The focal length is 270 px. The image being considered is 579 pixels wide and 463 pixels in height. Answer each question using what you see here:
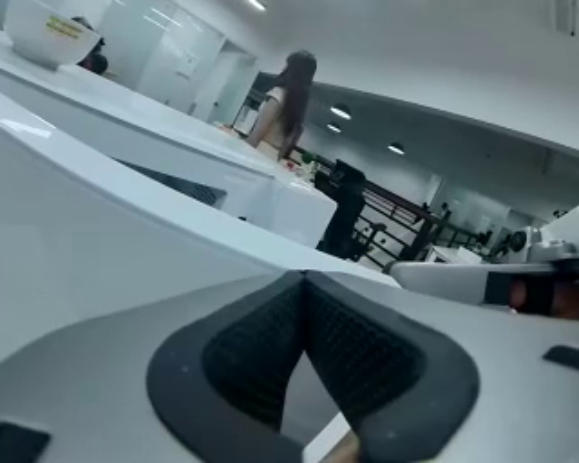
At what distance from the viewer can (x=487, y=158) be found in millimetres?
3606

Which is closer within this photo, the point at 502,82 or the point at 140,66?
the point at 502,82

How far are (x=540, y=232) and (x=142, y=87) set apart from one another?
17.403 feet

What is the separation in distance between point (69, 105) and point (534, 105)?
3.395 m

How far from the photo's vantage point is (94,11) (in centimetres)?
286.3

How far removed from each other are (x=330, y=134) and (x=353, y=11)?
2.362 meters

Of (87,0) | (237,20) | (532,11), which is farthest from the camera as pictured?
(237,20)

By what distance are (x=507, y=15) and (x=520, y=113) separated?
1.232 m

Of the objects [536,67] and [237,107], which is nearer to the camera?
[536,67]

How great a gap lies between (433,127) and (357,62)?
1.700 m

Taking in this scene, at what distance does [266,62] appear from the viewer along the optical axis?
15.132 ft

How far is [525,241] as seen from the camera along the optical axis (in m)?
0.187

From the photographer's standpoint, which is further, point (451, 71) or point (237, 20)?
point (237, 20)

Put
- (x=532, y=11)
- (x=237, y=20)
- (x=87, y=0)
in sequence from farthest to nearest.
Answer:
(x=237, y=20) > (x=87, y=0) > (x=532, y=11)

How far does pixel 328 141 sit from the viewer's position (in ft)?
16.730

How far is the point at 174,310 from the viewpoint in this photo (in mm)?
89

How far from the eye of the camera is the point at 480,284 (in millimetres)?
153

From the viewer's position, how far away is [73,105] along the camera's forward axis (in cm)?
15.4

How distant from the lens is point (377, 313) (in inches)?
3.43

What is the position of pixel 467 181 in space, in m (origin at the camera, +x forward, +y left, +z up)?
(3.839, -2.832, 0.639)

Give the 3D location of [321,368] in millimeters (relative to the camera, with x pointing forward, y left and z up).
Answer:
(112, -12, -56)

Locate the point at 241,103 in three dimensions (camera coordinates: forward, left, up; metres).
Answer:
(4.734, 0.947, 2.368)

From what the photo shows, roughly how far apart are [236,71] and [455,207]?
4817 millimetres
